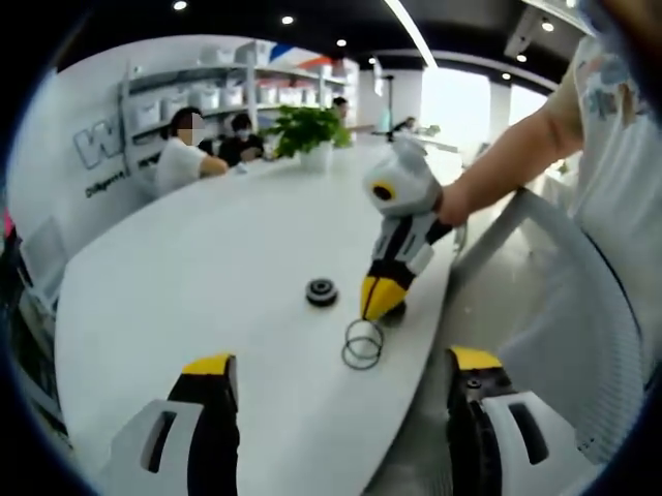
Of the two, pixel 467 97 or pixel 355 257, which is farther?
pixel 467 97

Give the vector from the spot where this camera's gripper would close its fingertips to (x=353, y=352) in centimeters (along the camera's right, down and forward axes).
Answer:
(1.4, 5.2, 11.2)

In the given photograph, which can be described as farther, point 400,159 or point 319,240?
point 319,240

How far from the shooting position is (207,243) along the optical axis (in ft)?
1.423

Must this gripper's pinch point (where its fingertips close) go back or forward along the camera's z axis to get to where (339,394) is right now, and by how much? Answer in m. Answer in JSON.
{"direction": "forward", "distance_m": 0.076}

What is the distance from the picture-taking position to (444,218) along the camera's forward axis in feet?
0.757

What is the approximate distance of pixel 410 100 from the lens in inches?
161.73

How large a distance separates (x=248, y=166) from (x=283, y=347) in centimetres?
112.3

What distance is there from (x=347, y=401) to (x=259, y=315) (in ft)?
0.531

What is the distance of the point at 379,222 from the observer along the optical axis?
0.486m

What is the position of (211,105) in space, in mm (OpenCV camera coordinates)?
(-1249, -1462, 1538)

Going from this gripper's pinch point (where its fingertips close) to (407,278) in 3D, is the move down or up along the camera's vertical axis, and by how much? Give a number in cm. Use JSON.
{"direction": "up", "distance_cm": 3.3}

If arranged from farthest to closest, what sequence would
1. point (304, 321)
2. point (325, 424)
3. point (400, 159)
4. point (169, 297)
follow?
point (169, 297) > point (304, 321) > point (400, 159) > point (325, 424)

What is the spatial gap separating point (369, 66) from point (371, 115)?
135.4cm

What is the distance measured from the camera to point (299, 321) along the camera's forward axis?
27.0 cm

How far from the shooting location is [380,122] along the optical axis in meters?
1.890

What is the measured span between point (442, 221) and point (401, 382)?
183 mm

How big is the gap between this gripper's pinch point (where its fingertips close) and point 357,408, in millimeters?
115

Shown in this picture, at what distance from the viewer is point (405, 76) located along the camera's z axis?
3.822m

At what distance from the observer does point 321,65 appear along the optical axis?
2.627m

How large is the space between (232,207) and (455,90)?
5.518 m

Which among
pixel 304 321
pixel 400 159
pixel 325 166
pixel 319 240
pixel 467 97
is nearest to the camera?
pixel 400 159

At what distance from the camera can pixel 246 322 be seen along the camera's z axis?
26.6 centimetres

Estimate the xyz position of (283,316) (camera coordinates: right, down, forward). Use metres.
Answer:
(-0.071, 0.083, 0.276)

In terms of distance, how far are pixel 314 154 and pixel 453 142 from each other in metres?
4.821

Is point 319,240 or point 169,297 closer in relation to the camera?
point 169,297

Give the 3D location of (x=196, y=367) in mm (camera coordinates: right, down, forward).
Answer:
(-70, 56, 81)
